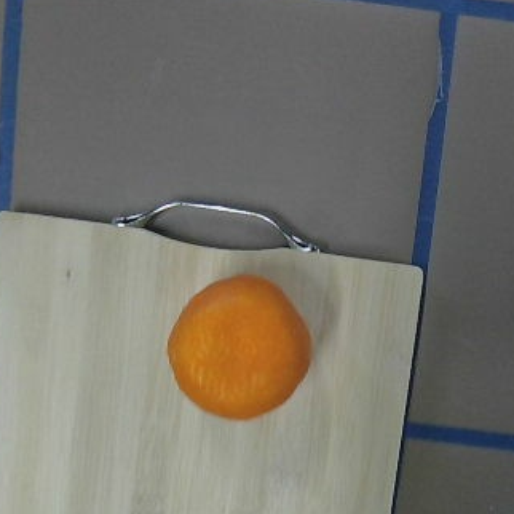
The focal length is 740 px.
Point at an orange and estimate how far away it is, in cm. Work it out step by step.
Pixel: (240, 345)
Endpoints: (189, 398), (288, 299)
Apparent span = sqrt((288 - 189)^2 + (398 - 299)^2) = 140 px
Actual span ≈ 7.0 cm
Distance = focal length * actual span / apparent span = 740 * 7.0 / 140 = 37.0 cm
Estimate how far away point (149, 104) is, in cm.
41.7
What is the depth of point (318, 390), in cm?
42.5
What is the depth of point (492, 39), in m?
0.41
